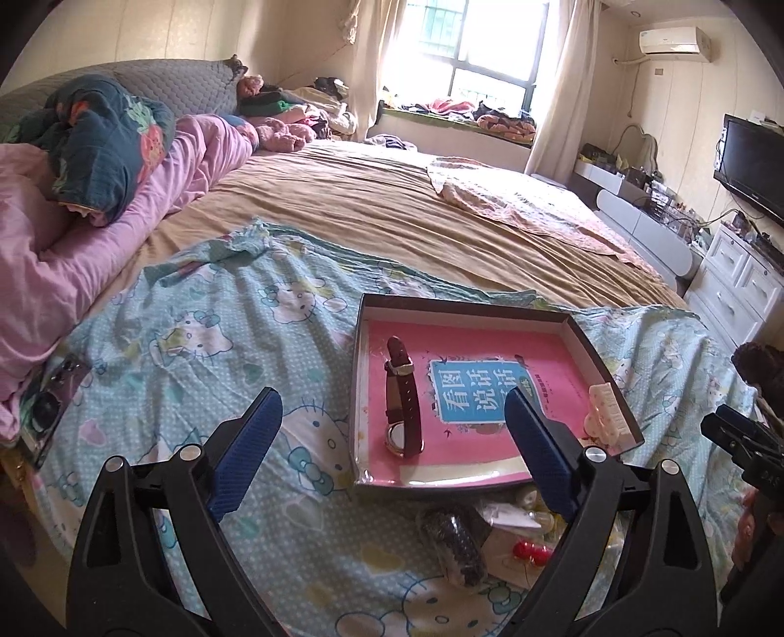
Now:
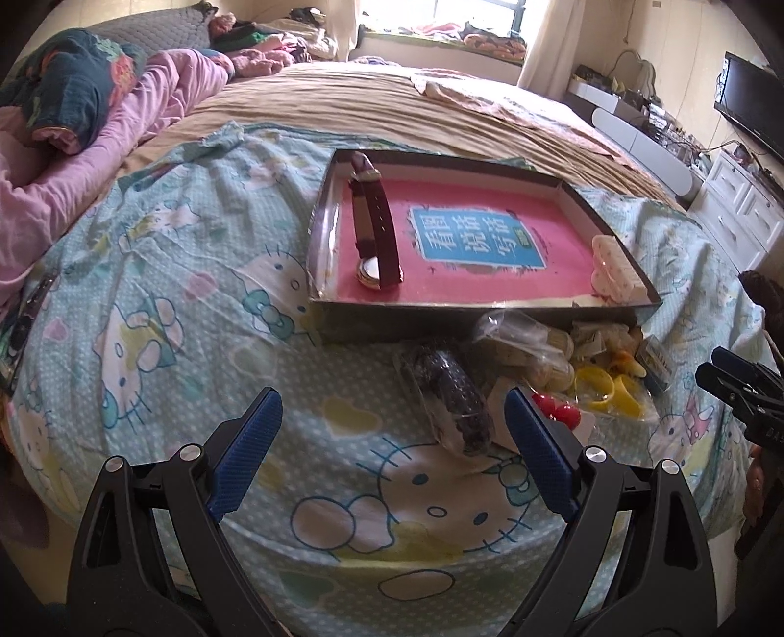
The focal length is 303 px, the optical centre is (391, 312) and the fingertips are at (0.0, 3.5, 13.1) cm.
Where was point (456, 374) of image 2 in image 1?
[463, 535]
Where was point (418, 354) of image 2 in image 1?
[435, 520]
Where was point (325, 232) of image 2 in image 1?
[358, 392]
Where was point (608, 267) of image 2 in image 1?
[600, 414]
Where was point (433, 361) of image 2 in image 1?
[446, 525]
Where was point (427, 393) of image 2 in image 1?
[440, 543]
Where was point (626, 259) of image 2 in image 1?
[617, 406]
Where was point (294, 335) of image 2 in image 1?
[334, 492]
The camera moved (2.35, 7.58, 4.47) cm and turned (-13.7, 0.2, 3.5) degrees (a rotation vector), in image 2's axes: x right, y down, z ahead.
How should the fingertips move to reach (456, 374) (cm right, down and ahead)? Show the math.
Same point in image 1: (463, 535)
Lens distortion: too large to triangulate
Estimated depth ≈ 14.6 cm
Right of the camera = (x − centre x) × depth ÷ focal length = (456 − 391) × 14.6 ÷ 303 = 3.1 cm
Down from the camera = (y − centre y) × depth ÷ focal length = (374 − 312) × 14.6 ÷ 303 = 3.0 cm
Offset = (right, down, depth) − fingertips = (3.1, 3.0, 14.6) − (0.0, 3.5, 13.1) = (3.1, -0.5, 1.5) cm
If I closed now, would that point be between the fingertips? no
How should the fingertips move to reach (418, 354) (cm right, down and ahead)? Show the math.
Same point in image 1: (435, 520)
Lens distortion: too large to triangulate
Estimated depth ≈ 16.2 cm
Right of the camera = (x − centre x) × depth ÷ focal length = (418 − 391) × 16.2 ÷ 303 = 1.4 cm
Down from the camera = (y − centre y) × depth ÷ focal length = (354 − 312) × 16.2 ÷ 303 = 2.2 cm
Offset = (right, down, depth) − fingertips = (1.4, 2.2, 16.2) − (0.0, 3.5, 13.1) = (1.4, -1.3, 3.1) cm
If I closed now, would that point be between the fingertips? no
